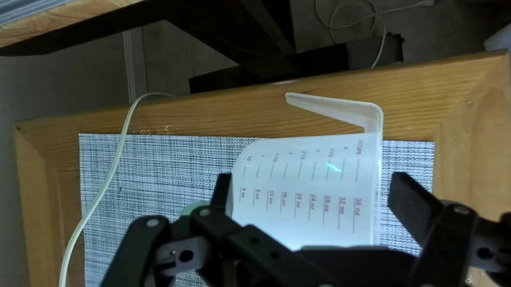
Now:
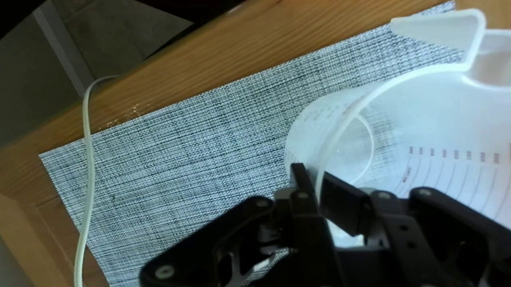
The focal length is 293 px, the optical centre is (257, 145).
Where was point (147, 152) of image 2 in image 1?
[161, 164]
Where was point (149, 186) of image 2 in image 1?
[152, 192]
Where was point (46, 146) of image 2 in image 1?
[87, 129]
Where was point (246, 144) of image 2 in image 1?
hidden
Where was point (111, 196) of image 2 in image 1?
[119, 188]
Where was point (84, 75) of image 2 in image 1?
[140, 69]
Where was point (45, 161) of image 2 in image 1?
[81, 140]
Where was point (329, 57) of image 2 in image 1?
hidden
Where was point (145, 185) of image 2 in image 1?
[149, 189]
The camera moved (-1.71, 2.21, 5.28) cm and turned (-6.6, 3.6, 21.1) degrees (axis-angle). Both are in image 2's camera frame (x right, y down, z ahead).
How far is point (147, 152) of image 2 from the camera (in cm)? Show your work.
Match in image 1: (161, 164)
Lens distortion: small
Without the rotation = (161, 164) rotated by (6.6, -3.6, -21.1) degrees = (149, 168)
Shift in y = 168 − 152 = 16 px
Pixels from centre = 168 − 145 = 23 px
Depth = (focal length × move down − pixels from centre × move ahead) / shift = (293 × 2.21 − 23 × 5.28) / 16 = (647.53 − 121.44) / 16 = 526.09 / 16 = 32.9 cm
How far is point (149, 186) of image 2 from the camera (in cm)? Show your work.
Match in image 1: (152, 192)
Lens distortion: small
Without the rotation = (152, 192) rotated by (6.6, -3.6, -21.1) degrees = (152, 197)
Shift in y = 197 − 186 = 11 px
Pixels from centre = 197 − 145 = 52 px
Depth = (focal length × move down − pixels from centre × move ahead) / shift = (293 × 2.21 − 52 × 5.28) / 11 = (647.53 − 274.56) / 11 = 372.97 / 11 = 33.9 cm
